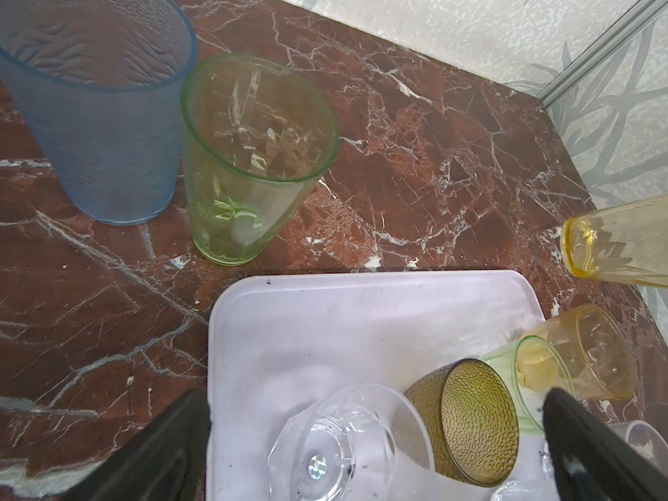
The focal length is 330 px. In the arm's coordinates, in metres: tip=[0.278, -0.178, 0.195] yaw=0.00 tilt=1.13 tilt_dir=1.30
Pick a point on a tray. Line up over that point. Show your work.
Tray: at (304, 335)
Spot straight below the gripper: (247, 437)
Gap right in the image ~ 0.032 m
Gap up in the image ~ 0.068 m
Image right, in the arm's axes = (cos(yaw), sin(yaw)) = (cos(0.00), sin(0.00)) = (1.000, 0.000)
Image up, in the arm's axes = (-sin(yaw), cos(yaw)) = (0.000, 1.000)
Move = gap right * image right + gap up * image up = 0.032 * (1.000, 0.000) + 0.068 * (0.000, 1.000) = (0.032, 0.068) m
New position = tip + move = (0.278, -0.178) + (0.032, 0.068) = (0.310, -0.110) m
Length of the move = sqrt(0.032**2 + 0.068**2) = 0.075 m
Lined up before the move (within 0.02 m)? 0.075 >= 0.02, so no
